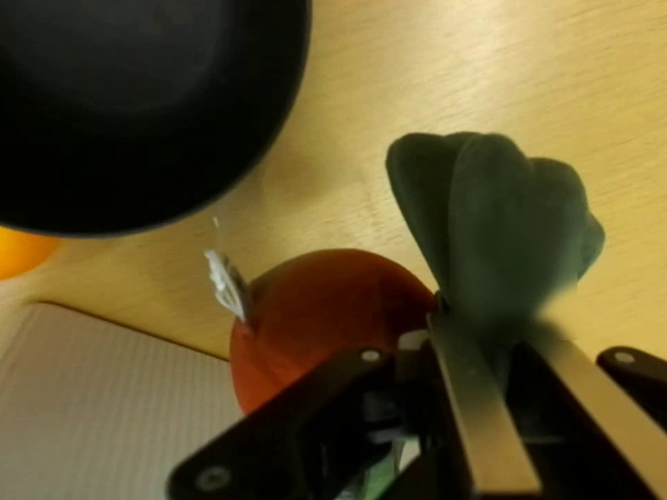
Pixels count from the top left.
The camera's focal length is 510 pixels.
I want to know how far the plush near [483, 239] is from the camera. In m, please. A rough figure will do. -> approx. 0.13 metres
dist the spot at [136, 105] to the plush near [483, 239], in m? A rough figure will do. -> approx. 0.20 metres
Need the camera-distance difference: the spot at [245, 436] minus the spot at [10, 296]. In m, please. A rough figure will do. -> approx. -0.22 metres
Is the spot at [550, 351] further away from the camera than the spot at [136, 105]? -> nope
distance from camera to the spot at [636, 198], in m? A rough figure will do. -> approx. 0.34 metres
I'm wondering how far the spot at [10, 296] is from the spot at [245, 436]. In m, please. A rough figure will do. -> approx. 0.28 metres
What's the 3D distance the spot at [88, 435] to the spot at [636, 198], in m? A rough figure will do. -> approx. 0.37 metres
